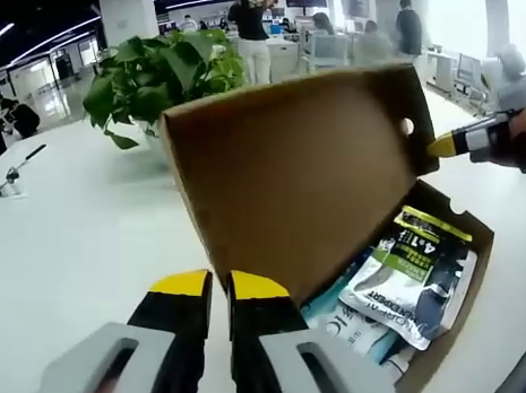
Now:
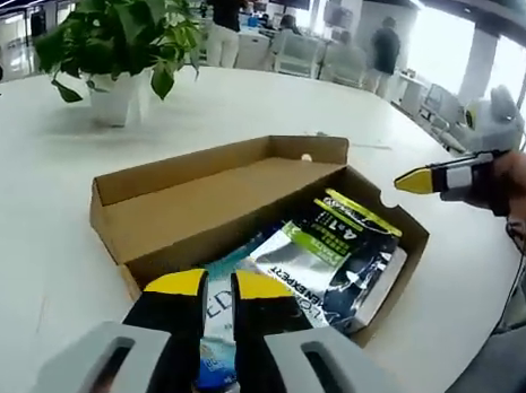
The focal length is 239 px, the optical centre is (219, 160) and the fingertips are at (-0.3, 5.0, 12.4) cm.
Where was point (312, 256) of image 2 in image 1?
[402, 276]
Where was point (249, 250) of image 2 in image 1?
[346, 280]
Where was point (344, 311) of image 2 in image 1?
[431, 320]
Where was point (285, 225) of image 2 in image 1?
[374, 250]
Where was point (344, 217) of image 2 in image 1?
[423, 232]
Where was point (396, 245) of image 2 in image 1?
[468, 250]
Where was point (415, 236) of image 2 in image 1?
[483, 237]
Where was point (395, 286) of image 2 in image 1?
[470, 288]
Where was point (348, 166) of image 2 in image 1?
[420, 180]
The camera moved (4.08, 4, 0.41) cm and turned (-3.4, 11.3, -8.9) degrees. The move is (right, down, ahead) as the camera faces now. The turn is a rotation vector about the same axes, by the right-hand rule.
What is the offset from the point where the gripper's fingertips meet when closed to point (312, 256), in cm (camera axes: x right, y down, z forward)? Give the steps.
Same point in image 1: (402, 276)
Lens distortion: too large to triangulate
Estimated depth: about 20.6 cm
Right of the camera: about 9.0 cm
Down from the camera: about 9.4 cm
Offset = (right, down, depth) - fingertips = (9.0, 9.4, 20.6) - (-0.3, 5.0, 12.4) = (9.3, 4.4, 8.2) cm
If I closed now, would that point be between the fingertips? no
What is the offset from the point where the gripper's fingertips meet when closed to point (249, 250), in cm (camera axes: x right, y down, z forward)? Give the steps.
Same point in image 1: (346, 280)
Lens distortion: too large to triangulate
Estimated depth: about 22.4 cm
Right of the camera: about 2.9 cm
Down from the camera: about 8.9 cm
Offset = (right, down, depth) - fingertips = (2.9, 8.9, 22.4) - (-0.3, 5.0, 12.4) = (3.2, 3.9, 10.0) cm
If I closed now, would that point be between the fingertips? no
